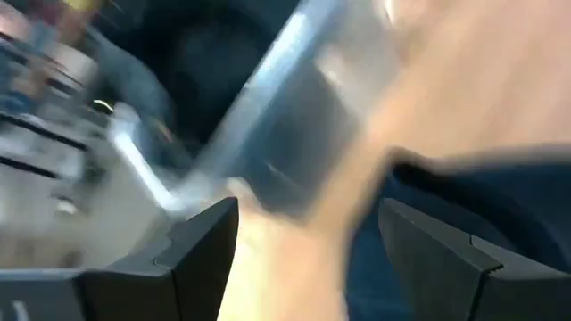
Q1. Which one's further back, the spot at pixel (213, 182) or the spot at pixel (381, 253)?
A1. The spot at pixel (381, 253)

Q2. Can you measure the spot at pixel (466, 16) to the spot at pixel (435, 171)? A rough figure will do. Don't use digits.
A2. Eight inches

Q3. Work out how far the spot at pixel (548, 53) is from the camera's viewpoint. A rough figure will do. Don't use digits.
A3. Ten inches

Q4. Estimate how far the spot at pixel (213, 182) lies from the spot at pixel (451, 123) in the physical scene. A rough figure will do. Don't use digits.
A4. Nine inches

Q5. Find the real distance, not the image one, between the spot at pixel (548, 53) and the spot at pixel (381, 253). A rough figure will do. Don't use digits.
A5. Nine inches

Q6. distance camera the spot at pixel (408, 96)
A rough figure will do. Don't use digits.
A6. Twelve inches

